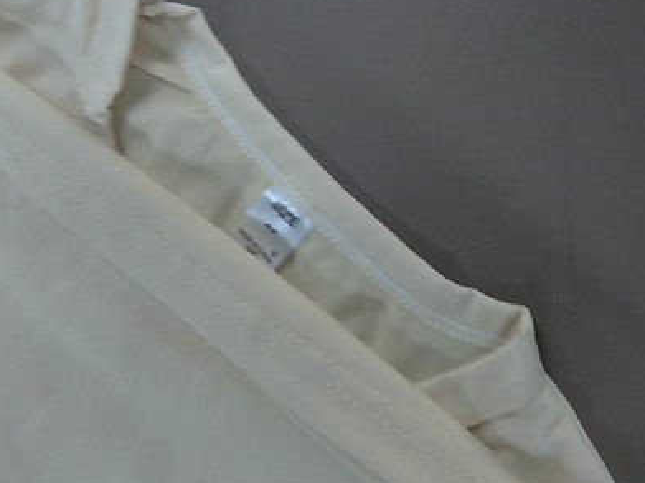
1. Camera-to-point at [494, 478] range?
approx. 0.231 meters
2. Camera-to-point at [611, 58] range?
approx. 0.230 meters
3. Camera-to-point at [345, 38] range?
approx. 0.249 meters
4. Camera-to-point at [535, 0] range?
approx. 0.235 meters
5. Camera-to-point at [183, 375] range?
approx. 0.265 meters
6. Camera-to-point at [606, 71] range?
approx. 0.230 meters
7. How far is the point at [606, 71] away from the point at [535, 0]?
approx. 0.032 meters
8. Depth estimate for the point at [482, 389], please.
approx. 0.238 meters
